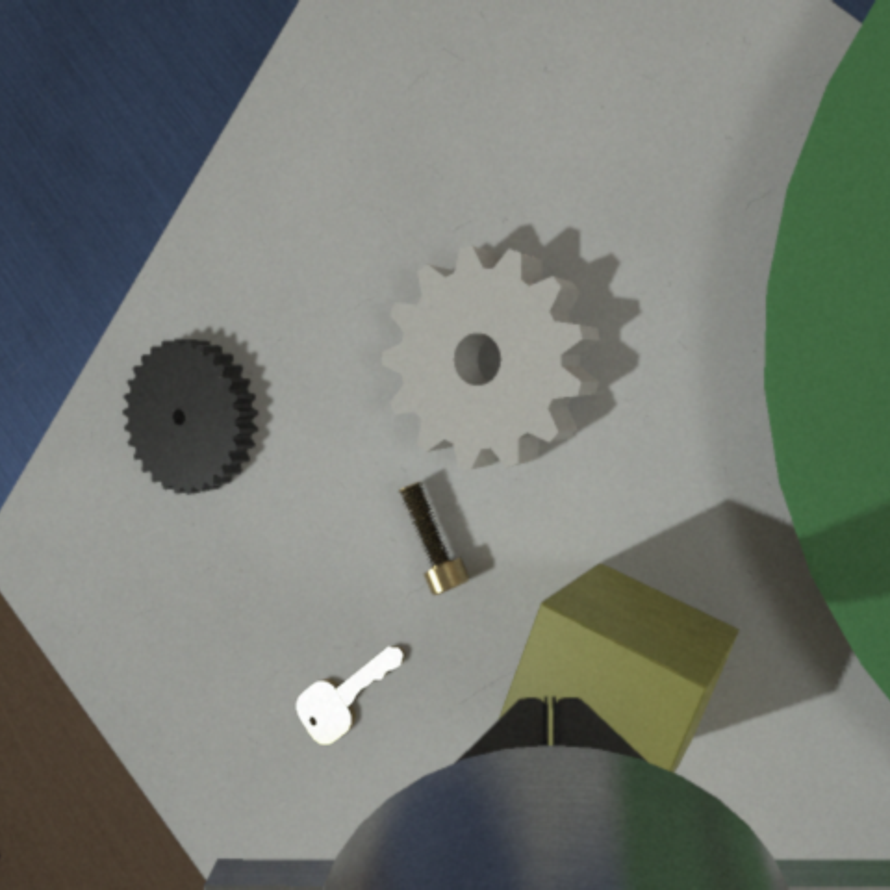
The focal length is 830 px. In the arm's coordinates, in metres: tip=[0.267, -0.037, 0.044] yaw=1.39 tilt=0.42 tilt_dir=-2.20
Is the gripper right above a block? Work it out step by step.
Block: at (625, 661)
Where the gripper would land: (591, 677)
Offset right in the image ~ 0.008 m
Offset up in the image ~ 0.005 m
Image right, in the arm's axes = (cos(yaw), sin(yaw)) = (cos(1.39), sin(1.39)) = (0.180, 0.984)
Image up, in the arm's axes = (-sin(yaw), cos(yaw)) = (-0.984, 0.180)
Move = offset right * image right + offset up * image up = 0.008 * (0.180, 0.984) + 0.005 * (-0.984, 0.180) = (-0.003, 0.009) m
New position = tip + move = (0.267, -0.037) + (-0.003, 0.009) = (0.264, -0.028) m
Distance to move = sqrt((-0.003)**2 + 0.009**2) = 0.009 m
Lined up (within 0.02 m)? 0.009 < 0.02, so yes
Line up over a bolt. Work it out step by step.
Bolt: at (434, 547)
Where the gripper would land: (591, 677)
Offset right in the image ~ -0.061 m
Offset up in the image ~ 0.018 m
Image right, in the arm's axes = (cos(yaw), sin(yaw)) = (cos(1.39), sin(1.39)) = (0.180, 0.984)
Image up, in the arm's axes = (-sin(yaw), cos(yaw)) = (-0.984, 0.180)
Move = offset right * image right + offset up * image up = -0.061 * (0.180, 0.984) + 0.018 * (-0.984, 0.180) = (-0.029, -0.057) m
New position = tip + move = (0.267, -0.037) + (-0.029, -0.057) = (0.238, -0.094) m
Distance to move = sqrt((-0.029)**2 + (-0.057)**2) = 0.064 m
Lined up to begin with (within 0.02 m)? 0.064 >= 0.02, so no
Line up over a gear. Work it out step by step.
Gear: at (457, 345)
Where the gripper would land: (591, 677)
Offset right in the image ~ -0.049 m
Offset up in the image ~ 0.078 m
Image right, in the arm's axes = (cos(yaw), sin(yaw)) = (cos(1.39), sin(1.39)) = (0.180, 0.984)
Image up, in the arm's axes = (-sin(yaw), cos(yaw)) = (-0.984, 0.180)
Move = offset right * image right + offset up * image up = -0.049 * (0.180, 0.984) + 0.078 * (-0.984, 0.180) = (-0.086, -0.034) m
New position = tip + move = (0.267, -0.037) + (-0.086, -0.034) = (0.181, -0.071) m
Distance to move = sqrt((-0.086)**2 + (-0.034)**2) = 0.092 m
Lined up to begin with (within 0.02 m)? 0.092 >= 0.02, so no
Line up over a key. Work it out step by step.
Key: at (340, 698)
Where the gripper would land: (591, 677)
Offset right in the image ~ -0.101 m
Offset up in the image ~ -0.035 m
Image right, in the arm's axes = (cos(yaw), sin(yaw)) = (cos(1.39), sin(1.39)) = (0.180, 0.984)
Image up, in the arm's axes = (-sin(yaw), cos(yaw)) = (-0.984, 0.180)
Move = offset right * image right + offset up * image up = -0.101 * (0.180, 0.984) + (-0.035) * (-0.984, 0.180) = (0.016, -0.106) m
New position = tip + move = (0.267, -0.037) + (0.016, -0.106) = (0.283, -0.143) m
Distance to move = sqrt(0.016**2 + (-0.106)**2) = 0.107 m
Lined up to begin with (within 0.02 m)? 0.107 >= 0.02, so no
